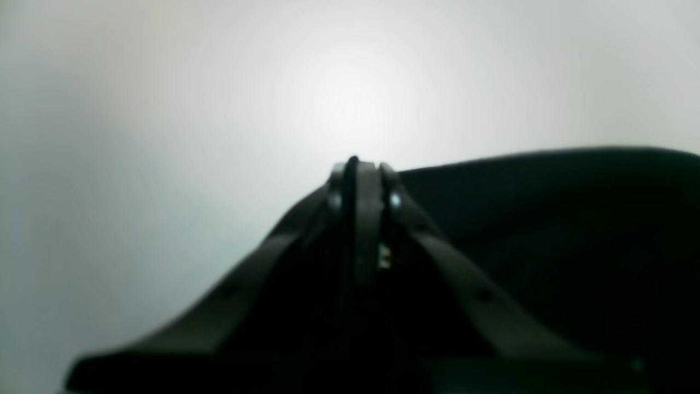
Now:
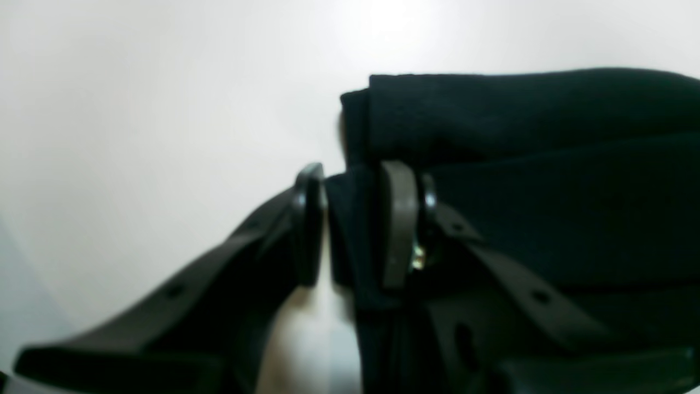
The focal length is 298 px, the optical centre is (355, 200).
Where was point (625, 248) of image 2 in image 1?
out of view
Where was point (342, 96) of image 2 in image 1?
out of view
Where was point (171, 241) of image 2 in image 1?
out of view
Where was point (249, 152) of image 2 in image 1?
out of view
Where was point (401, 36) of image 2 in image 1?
out of view
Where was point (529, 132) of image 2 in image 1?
out of view
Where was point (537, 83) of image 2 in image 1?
out of view
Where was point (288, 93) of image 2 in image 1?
out of view
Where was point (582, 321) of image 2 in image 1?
on the gripper
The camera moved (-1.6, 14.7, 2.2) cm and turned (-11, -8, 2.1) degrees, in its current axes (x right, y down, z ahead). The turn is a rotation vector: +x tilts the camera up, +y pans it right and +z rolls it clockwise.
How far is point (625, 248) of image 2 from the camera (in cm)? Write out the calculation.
In image 1: out of view, so can't triangulate
Depth ~ 12.5 cm
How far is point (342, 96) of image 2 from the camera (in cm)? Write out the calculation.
In image 1: out of view, so can't triangulate
Depth ~ 12.4 cm
